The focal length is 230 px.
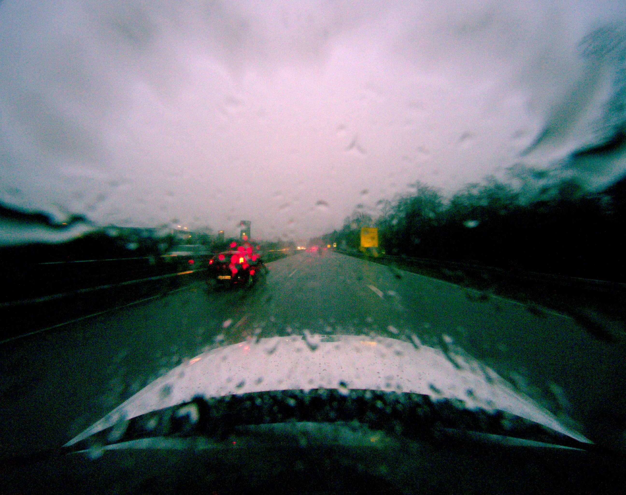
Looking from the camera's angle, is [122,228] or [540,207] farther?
[122,228]

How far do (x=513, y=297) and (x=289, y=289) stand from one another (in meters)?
7.10

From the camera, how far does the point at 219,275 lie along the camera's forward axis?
7322 mm

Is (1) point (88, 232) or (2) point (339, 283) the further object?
(1) point (88, 232)

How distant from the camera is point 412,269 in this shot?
1531 cm

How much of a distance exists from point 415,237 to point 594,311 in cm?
3049

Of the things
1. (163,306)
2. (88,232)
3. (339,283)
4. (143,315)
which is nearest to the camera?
(143,315)

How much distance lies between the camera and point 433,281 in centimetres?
1052

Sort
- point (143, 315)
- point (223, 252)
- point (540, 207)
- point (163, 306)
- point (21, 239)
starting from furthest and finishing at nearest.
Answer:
1. point (540, 207)
2. point (21, 239)
3. point (223, 252)
4. point (163, 306)
5. point (143, 315)

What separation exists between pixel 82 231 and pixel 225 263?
2243cm

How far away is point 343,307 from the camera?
6.04m

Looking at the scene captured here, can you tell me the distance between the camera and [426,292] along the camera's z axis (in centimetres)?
804

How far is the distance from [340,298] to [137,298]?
250 inches

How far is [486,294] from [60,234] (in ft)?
99.9

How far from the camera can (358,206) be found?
42.2 meters

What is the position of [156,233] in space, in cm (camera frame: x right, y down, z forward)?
(-3929, -309, 5716)

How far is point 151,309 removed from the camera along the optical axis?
228 inches

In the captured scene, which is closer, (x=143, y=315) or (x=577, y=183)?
(x=143, y=315)

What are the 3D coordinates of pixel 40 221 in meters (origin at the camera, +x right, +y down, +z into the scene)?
(-22.09, -1.94, 18.71)

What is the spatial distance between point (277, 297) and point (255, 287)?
2.45 metres

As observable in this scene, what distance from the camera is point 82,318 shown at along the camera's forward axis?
521cm

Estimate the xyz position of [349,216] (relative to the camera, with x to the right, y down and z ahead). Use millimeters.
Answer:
(5901, -5264, 42595)

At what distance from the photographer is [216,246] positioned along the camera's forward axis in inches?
288
